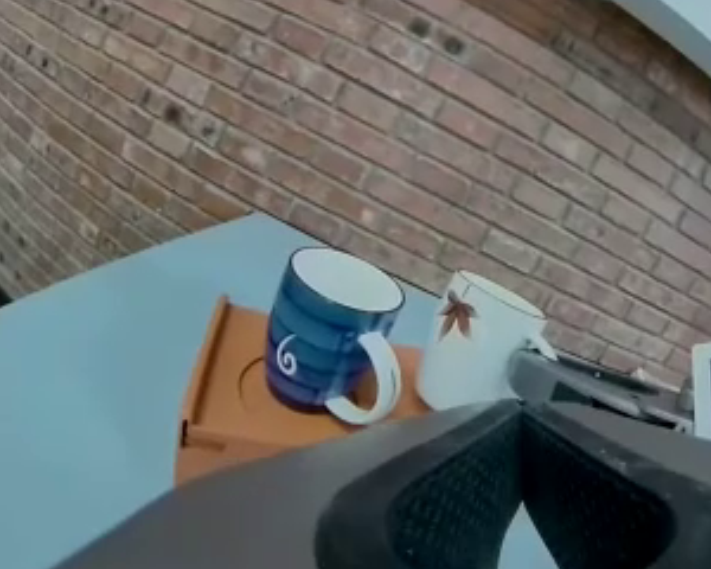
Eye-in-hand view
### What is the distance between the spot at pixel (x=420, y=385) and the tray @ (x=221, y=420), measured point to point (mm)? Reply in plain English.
It comes to 129 millimeters.

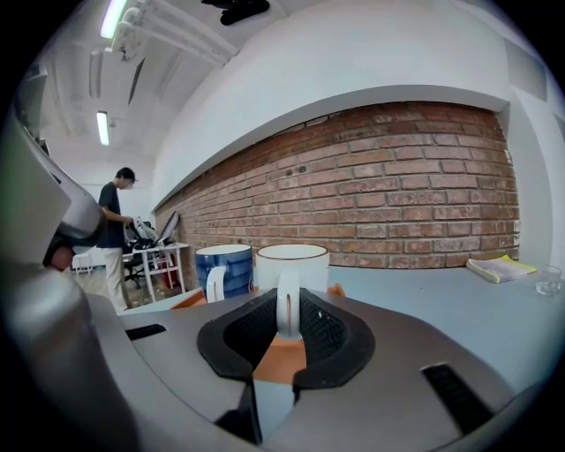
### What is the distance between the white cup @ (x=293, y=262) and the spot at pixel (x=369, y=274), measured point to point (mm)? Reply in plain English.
It comes to 431 millimeters.

